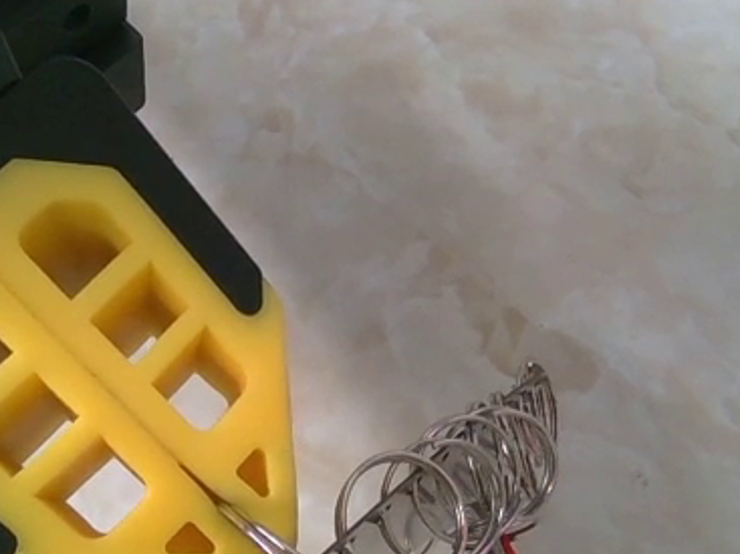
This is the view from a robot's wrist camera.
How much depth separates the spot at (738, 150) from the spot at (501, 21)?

46 millimetres

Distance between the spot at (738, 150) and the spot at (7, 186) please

277 millimetres

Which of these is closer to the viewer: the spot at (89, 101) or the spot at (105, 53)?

the spot at (89, 101)

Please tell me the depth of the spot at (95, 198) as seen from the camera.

99 millimetres

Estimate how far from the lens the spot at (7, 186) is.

94 millimetres

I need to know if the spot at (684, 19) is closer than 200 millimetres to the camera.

nope

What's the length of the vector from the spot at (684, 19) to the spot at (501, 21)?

74 millimetres

